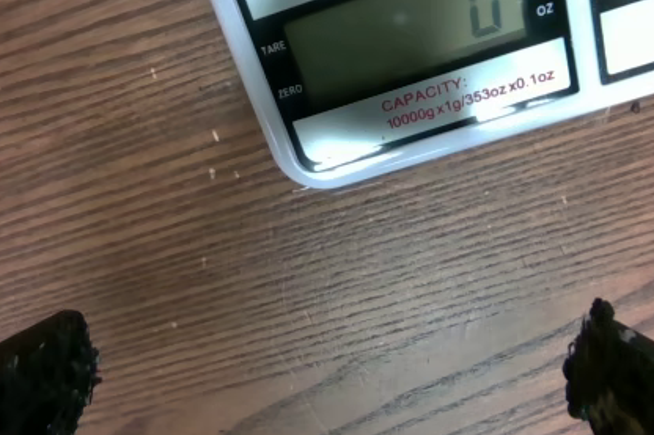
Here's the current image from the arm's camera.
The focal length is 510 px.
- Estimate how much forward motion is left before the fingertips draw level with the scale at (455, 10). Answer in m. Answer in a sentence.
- Counting only the direction the gripper points, the scale at (455, 10) is ahead of the jaw tips by 0.044 meters.
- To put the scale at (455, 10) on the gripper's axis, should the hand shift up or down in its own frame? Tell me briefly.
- Shift up.
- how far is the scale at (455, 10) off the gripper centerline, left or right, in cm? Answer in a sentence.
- For the fingers to line up with the scale at (455, 10), the hand should shift 2.5 centimeters right.
